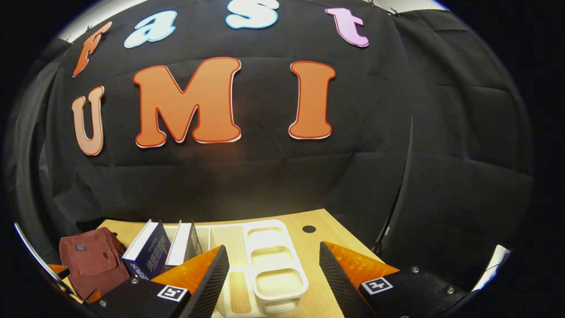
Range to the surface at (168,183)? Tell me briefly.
52.7 centimeters or so.
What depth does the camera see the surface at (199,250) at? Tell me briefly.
Looks like 32.4 centimeters.
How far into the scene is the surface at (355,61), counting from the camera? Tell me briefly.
Close to 56.8 centimeters.
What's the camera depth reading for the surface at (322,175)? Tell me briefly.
Depth: 69.9 centimeters.
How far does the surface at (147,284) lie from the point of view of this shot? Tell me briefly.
Around 5.1 centimeters.
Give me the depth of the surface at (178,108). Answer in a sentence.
Its depth is about 45.0 centimeters.
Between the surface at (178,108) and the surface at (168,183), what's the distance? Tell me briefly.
Somewhere around 29.3 centimeters.
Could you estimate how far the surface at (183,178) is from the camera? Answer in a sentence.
I'd estimate 53.8 centimeters.
